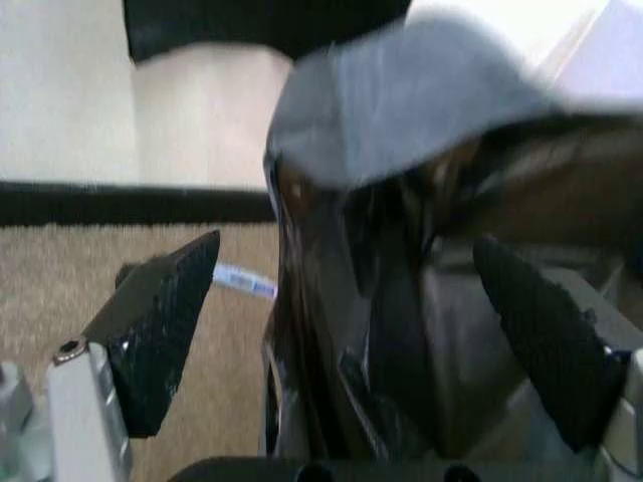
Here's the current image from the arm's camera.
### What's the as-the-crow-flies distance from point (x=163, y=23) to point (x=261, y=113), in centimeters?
16.5 cm

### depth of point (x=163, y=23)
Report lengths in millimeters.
278 mm

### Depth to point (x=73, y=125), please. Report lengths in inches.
13.6 in

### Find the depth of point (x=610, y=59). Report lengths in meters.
0.560 m

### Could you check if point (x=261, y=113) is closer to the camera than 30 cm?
no

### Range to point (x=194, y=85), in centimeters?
37.6 cm

